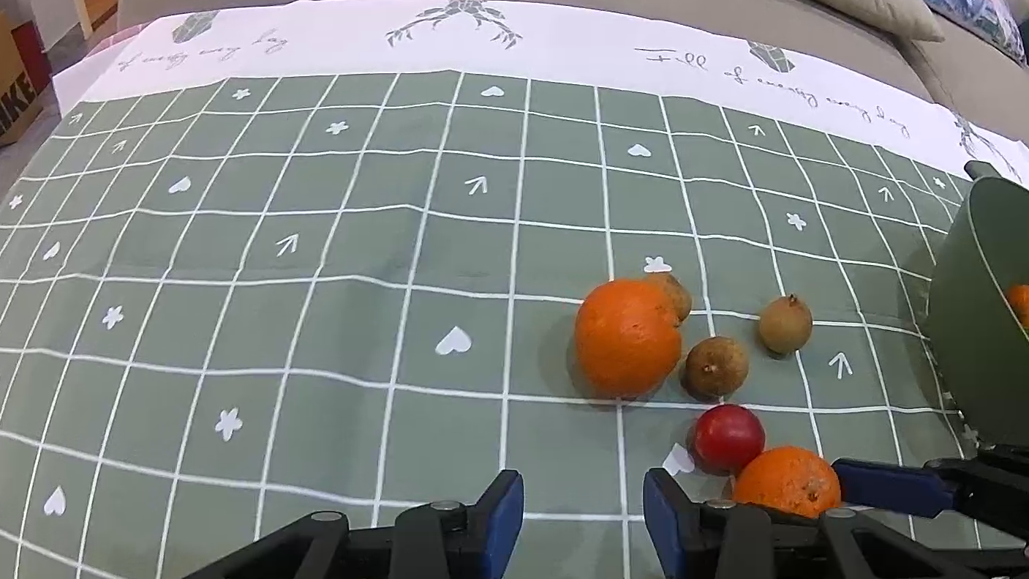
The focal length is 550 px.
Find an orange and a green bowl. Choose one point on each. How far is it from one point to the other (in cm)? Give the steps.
Orange: at (627, 337), depth ≈ 20.4 cm
Green bowl: at (1005, 238), depth ≈ 28.9 cm
Gap across the image ≈ 28.6 cm
Depth gap = 28.9 - 20.4 = 8.5 cm
Straight-line distance = sqrt(gap across the image^2 + depth gap^2) = sqrt(28.6^2 + 8.5^2) = 29.8 cm
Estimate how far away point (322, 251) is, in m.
0.24
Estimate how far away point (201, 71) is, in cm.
32.3
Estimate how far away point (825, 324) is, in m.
0.27
